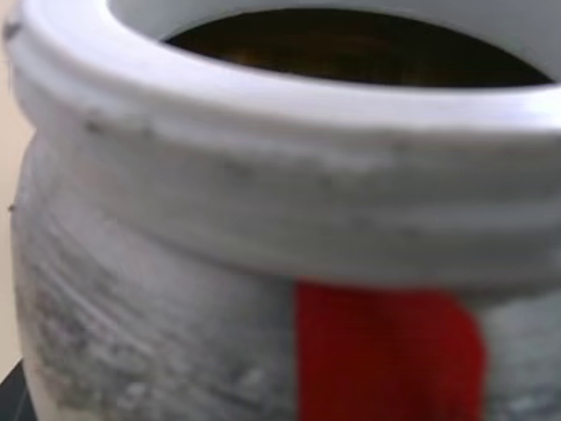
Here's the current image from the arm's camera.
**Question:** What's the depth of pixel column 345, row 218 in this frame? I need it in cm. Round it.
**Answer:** Its depth is about 5 centimetres.

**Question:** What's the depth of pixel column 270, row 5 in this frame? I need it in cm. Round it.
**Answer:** Its depth is about 7 centimetres.

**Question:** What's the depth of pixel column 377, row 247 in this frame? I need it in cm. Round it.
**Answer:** Its depth is about 5 centimetres.

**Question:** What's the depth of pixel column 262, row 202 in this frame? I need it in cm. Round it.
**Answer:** Its depth is about 5 centimetres.

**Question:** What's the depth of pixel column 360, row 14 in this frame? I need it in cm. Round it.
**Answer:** Its depth is about 7 centimetres.

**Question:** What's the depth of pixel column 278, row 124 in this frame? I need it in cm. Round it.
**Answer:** Its depth is about 5 centimetres.

